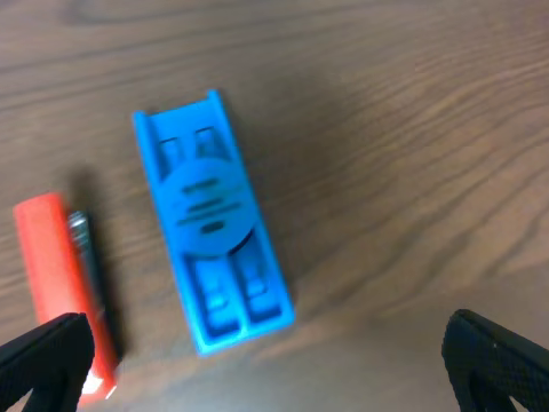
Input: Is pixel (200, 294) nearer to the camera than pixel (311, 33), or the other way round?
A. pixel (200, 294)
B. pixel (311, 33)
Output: A.
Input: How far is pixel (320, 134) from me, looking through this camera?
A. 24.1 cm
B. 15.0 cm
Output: A.
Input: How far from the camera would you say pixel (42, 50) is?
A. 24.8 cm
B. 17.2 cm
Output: A.
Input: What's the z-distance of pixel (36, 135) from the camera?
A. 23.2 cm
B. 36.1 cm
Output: A.
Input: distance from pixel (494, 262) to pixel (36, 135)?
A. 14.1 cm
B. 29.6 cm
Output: B.
